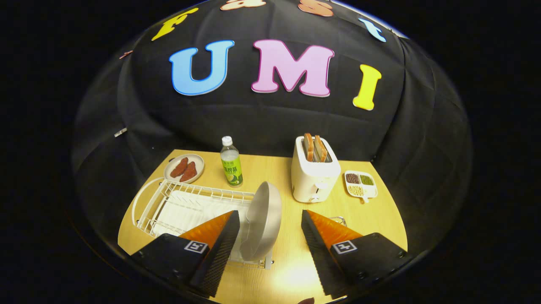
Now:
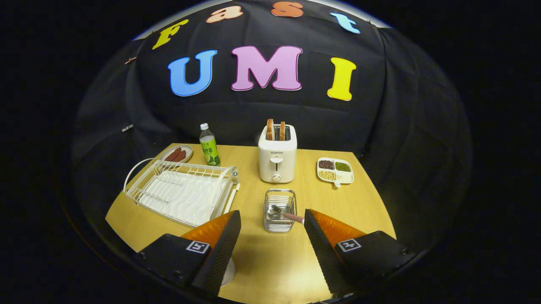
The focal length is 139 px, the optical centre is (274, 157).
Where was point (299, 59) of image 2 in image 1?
[330, 63]
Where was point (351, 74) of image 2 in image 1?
[376, 83]
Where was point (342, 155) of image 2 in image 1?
[363, 166]
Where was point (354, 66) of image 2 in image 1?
[380, 76]
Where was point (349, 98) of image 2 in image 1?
[371, 107]
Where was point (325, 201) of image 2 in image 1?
[356, 217]
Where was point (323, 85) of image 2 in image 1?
[350, 93]
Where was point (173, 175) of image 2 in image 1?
[188, 198]
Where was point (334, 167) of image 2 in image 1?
[359, 181]
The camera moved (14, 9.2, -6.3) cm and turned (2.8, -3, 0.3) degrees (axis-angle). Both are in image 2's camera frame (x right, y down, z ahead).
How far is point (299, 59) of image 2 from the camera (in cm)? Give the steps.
Match in image 1: (330, 63)
Lens distortion: too large to triangulate
Depth by eye ~ 49.5 cm
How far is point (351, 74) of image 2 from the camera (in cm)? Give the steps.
Match in image 1: (376, 83)
Lens distortion: too large to triangulate
Depth by eye ~ 52.9 cm
